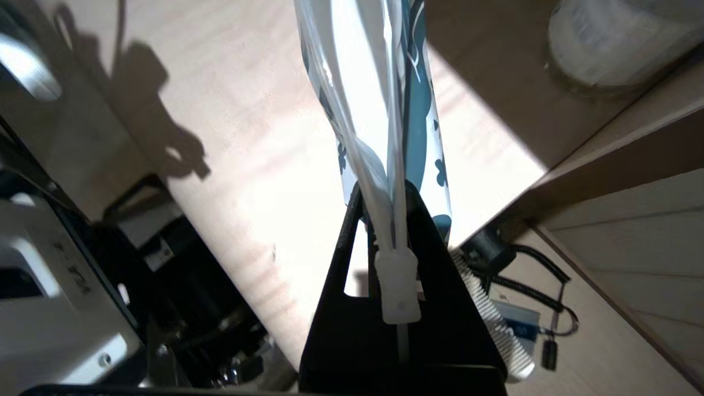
Q: Tell me the distance from the viewpoint to the point at (504,195). [inches] Roughly is fine. Number only.
A: 9
Q: Tell me how far it is between the point at (68,27) and the point at (57,267). [inches] Roughly is fine. Number only.
A: 8
Q: Is it the case that the point at (522,37) lies farther from the camera than the point at (57,267)?
A: no
Q: Who's farther from the camera here, the point at (58,145) or the point at (153,78)?
A: point at (58,145)
Q: depth from camera for the point at (68,27)
[inches] Roughly is fine. Number only.
A: 11
Q: How far into the scene is the point at (213,241), counting from the camera in inches? Roughly is fine. Number only.
A: 10
Q: Please determine how far apart the point at (213,241) and the point at (153,78) are. [inches] Roughly is fine. Number only.
A: 5
